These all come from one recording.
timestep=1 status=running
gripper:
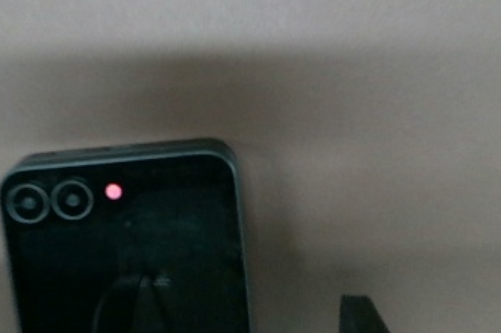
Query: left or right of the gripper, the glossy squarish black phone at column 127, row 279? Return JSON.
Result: {"value": "left"}
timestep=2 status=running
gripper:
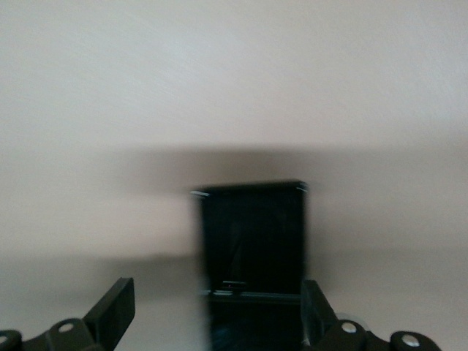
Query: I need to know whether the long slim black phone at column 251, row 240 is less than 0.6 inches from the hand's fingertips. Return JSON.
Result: {"value": false}
